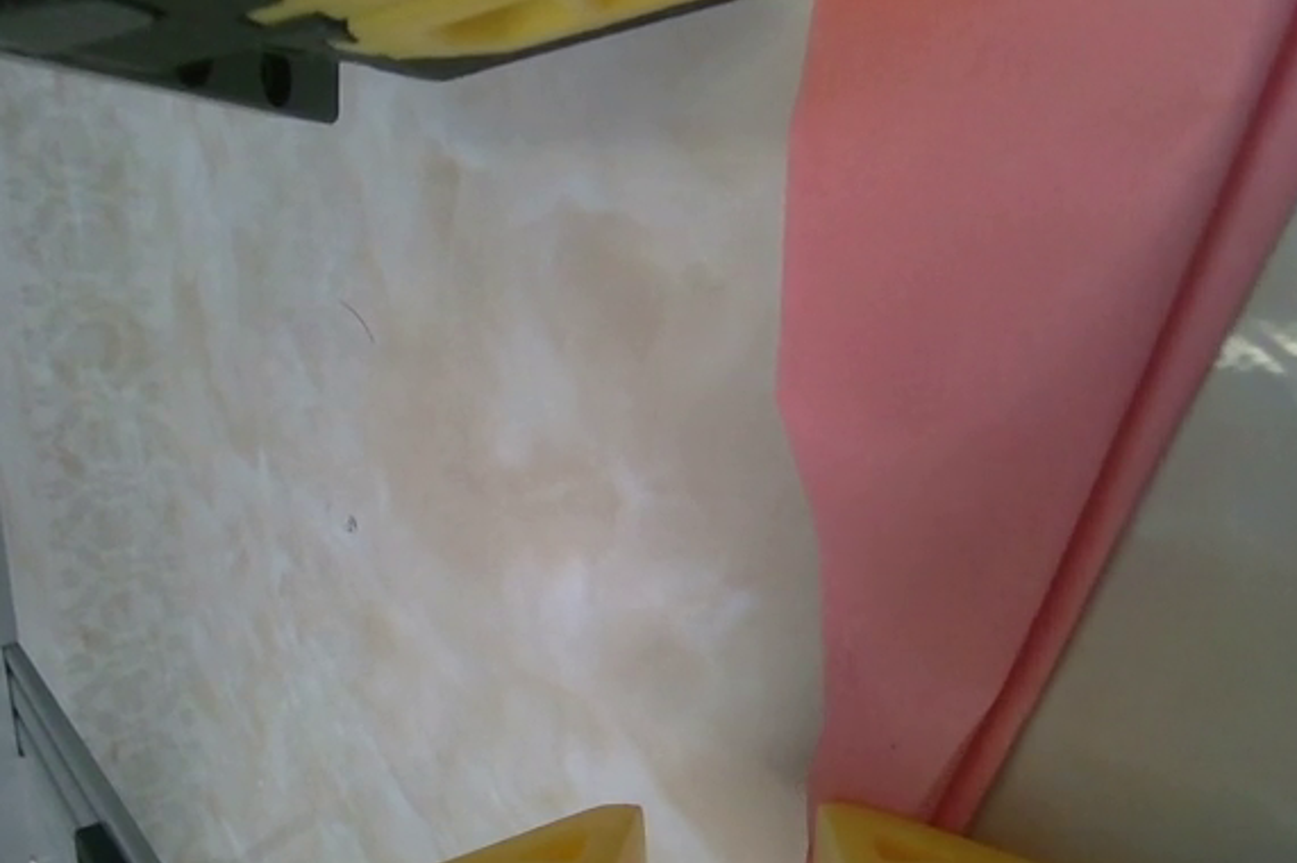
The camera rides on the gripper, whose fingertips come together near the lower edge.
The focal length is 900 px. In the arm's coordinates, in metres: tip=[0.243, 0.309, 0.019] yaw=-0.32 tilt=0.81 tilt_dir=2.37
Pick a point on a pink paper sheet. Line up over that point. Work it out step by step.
Pink paper sheet: pixel (1052, 160)
Spot straight below the gripper: (796, 812)
Offset right in the image ≈ 0.029 m
Offset up in the image ≈ 0.065 m
Image right, in the arm's axes = (cos(yaw), sin(yaw)) = (cos(-0.32), sin(-0.32)) = (0.949, -0.315)
Image up, in the arm's axes = (-sin(yaw), cos(yaw)) = (0.315, 0.949)
Move = offset right × image right + offset up × image up = 0.029 × (0.949, -0.315) + 0.065 × (0.315, 0.949) = (0.048, 0.053) m
Goal = tip + move = (0.243, 0.309) + (0.048, 0.053) = (0.291, 0.362) m
Length of the move = √(0.048² + 0.053²) = 0.072 m
Lined up before the move (within 0.02 m)? 0.072 ≥ 0.02, so no
